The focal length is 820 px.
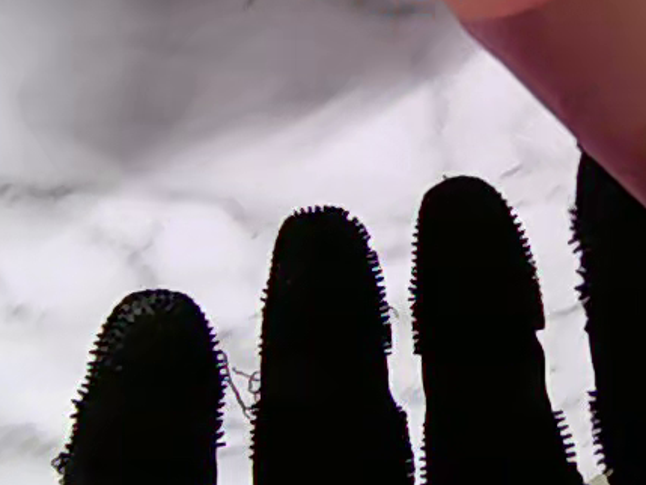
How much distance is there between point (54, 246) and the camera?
7.56 inches

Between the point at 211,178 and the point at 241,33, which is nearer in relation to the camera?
the point at 241,33

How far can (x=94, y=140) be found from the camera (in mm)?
174

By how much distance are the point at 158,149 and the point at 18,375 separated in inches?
2.87

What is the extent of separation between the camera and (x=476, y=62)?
19.0 centimetres

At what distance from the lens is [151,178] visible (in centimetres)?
18.6

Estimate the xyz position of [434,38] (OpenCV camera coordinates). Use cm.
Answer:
(2.5, -4.5, 18.0)

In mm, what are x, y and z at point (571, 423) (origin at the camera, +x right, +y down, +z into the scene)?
(118, 87, 382)

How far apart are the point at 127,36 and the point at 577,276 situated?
181mm

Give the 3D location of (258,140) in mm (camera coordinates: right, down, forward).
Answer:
(-13, -22, 187)

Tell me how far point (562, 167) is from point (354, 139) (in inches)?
2.81

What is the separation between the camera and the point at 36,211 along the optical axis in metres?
0.184

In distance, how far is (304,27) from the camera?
0.554ft

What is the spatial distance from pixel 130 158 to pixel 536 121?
10.0 centimetres

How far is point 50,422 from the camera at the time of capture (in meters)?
0.237

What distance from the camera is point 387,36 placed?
176 millimetres

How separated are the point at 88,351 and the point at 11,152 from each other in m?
0.066

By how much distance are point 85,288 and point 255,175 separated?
0.046 metres

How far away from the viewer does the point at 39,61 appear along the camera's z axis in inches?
6.22
